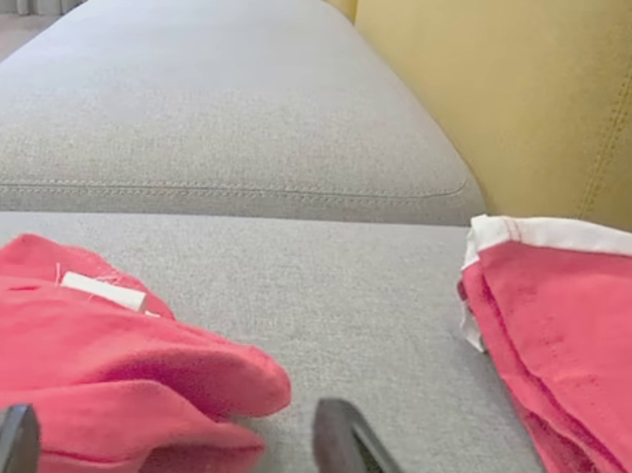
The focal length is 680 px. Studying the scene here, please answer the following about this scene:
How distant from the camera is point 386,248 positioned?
1.300 ft

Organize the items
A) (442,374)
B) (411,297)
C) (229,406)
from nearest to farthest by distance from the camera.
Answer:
1. (229,406)
2. (442,374)
3. (411,297)

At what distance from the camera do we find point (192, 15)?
3.589 feet

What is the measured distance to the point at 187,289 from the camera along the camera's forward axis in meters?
0.307

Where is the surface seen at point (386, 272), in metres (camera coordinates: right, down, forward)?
(0.034, 0.019, 0.357)

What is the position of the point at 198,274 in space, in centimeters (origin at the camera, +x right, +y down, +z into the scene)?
(-5.6, 1.7, 32.7)

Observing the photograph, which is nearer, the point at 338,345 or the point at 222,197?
the point at 338,345

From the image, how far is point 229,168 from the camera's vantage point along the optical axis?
0.578 meters

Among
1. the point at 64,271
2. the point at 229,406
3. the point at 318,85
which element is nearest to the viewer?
the point at 229,406

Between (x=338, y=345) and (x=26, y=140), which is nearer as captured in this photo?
(x=338, y=345)

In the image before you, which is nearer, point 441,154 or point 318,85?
point 441,154

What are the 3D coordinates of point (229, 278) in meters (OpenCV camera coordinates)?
(-0.041, 0.019, 0.325)

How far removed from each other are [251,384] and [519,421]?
0.112 m

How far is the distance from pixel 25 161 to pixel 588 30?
17.25 inches

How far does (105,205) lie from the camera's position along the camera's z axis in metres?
0.554

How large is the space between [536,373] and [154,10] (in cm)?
103.5

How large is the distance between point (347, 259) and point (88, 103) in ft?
1.265

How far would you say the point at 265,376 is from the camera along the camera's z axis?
0.192 m

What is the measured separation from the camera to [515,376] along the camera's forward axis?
25.6 centimetres

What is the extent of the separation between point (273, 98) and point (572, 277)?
0.463 metres

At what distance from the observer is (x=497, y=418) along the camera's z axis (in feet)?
0.829

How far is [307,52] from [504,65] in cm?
29.8

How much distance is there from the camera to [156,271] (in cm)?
32.4
